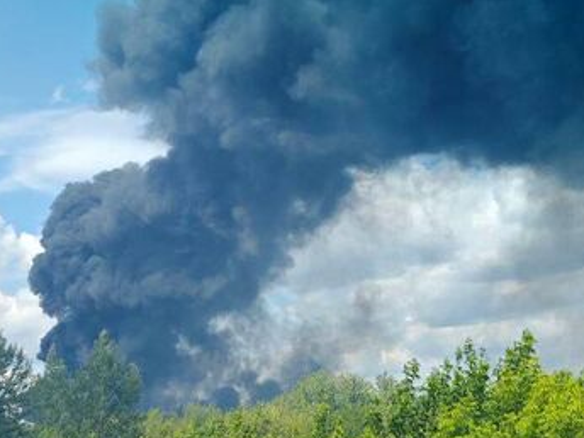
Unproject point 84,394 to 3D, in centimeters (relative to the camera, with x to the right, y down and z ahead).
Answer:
(-1083, 915, 5468)

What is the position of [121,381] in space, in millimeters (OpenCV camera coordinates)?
(-9154, 8699, 56431)

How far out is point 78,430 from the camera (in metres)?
51.6

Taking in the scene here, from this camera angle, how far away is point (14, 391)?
178ft

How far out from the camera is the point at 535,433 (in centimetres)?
2087

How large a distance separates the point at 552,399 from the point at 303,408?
45846 mm

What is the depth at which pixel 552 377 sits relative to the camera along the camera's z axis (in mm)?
23175

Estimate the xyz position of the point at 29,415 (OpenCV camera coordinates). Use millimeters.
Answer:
(-13780, 10306, 55026)

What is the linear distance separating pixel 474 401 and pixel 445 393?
5.64 ft

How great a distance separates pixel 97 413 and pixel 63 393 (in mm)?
2425

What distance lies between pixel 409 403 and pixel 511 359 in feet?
8.65

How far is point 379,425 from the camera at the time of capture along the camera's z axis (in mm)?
25912

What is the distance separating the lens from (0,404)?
53256mm

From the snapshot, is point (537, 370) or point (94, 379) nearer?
point (537, 370)

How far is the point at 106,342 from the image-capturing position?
192ft

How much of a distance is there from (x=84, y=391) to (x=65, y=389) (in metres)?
0.99

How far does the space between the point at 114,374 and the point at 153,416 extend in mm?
8526

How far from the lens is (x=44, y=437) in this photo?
161ft

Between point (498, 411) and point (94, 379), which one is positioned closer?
point (498, 411)

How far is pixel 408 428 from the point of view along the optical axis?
25.4 metres
